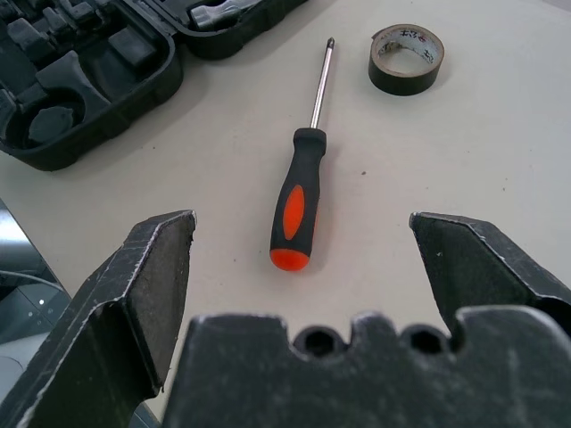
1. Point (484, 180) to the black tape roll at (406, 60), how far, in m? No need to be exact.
about 0.10 metres
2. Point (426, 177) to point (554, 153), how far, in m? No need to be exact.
about 0.08 metres
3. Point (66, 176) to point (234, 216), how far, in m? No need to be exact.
about 0.13 metres
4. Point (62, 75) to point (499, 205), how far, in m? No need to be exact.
about 0.31 metres
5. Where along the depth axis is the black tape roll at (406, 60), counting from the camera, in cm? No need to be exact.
about 25 centimetres
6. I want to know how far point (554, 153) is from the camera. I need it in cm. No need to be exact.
about 21 centimetres
